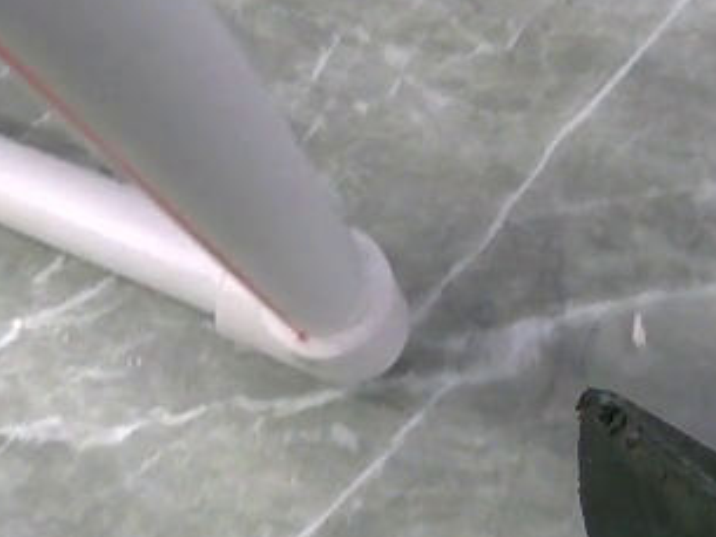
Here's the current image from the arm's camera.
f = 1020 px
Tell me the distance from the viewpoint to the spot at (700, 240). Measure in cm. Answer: 28.2
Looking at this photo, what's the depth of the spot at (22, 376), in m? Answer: 0.304
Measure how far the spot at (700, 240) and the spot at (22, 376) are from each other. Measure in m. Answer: 0.200
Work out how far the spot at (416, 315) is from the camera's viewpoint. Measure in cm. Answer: 28.9
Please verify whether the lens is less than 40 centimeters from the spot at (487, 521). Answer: Yes.
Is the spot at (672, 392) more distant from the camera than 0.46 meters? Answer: No.
